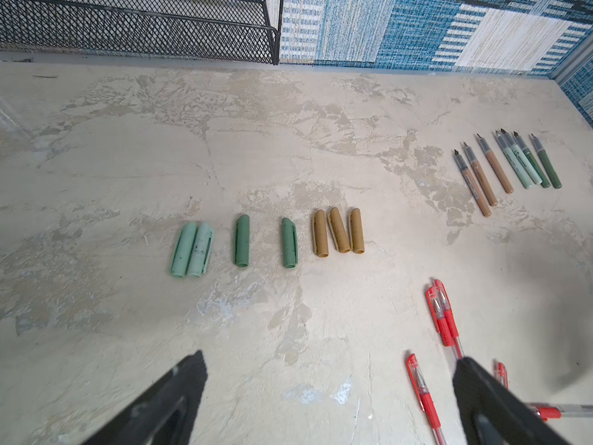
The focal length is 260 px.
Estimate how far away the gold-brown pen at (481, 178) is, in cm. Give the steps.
True size ~ 12.6 cm
Endpoints: (463, 142), (495, 205)
Size in the image = sqrt((495 - 463)**2 + (205 - 142)**2) = 71 px
Depth = focal length * true size / size in the image = 260 * 12.6 / 71 = 46.1 cm
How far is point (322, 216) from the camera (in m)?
0.337
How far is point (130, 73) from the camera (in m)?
0.377
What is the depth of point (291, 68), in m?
0.463
